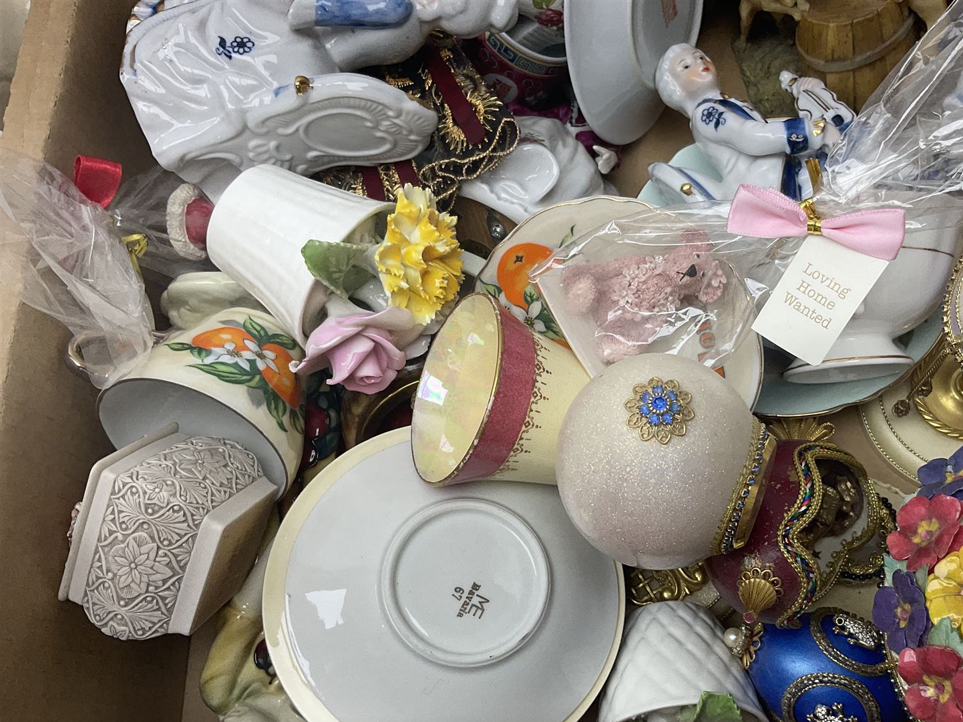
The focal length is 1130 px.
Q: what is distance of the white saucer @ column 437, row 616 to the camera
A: 42.9 cm
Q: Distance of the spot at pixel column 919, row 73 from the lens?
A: 44.8 cm
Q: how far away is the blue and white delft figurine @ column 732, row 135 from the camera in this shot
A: 48.9 cm
